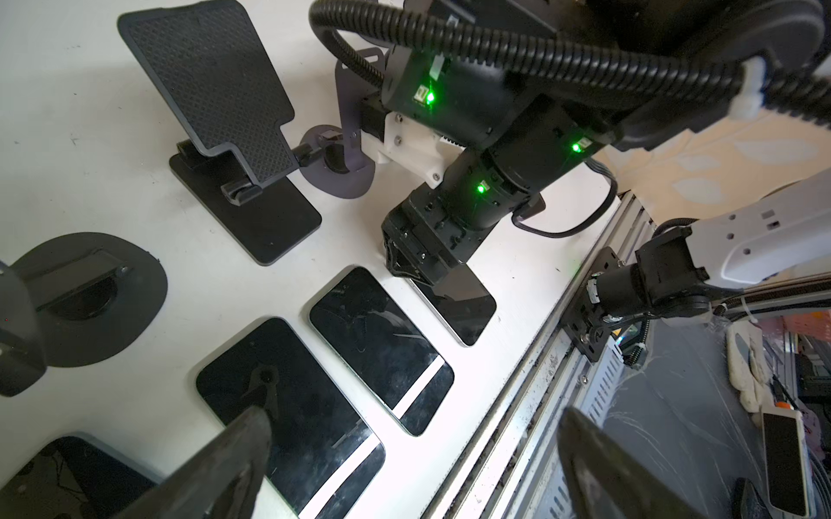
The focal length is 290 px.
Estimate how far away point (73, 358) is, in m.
0.18
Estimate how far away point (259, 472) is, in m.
0.09
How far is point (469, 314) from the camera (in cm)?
32.8
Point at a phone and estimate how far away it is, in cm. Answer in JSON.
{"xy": [356, 316], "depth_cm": 26.6}
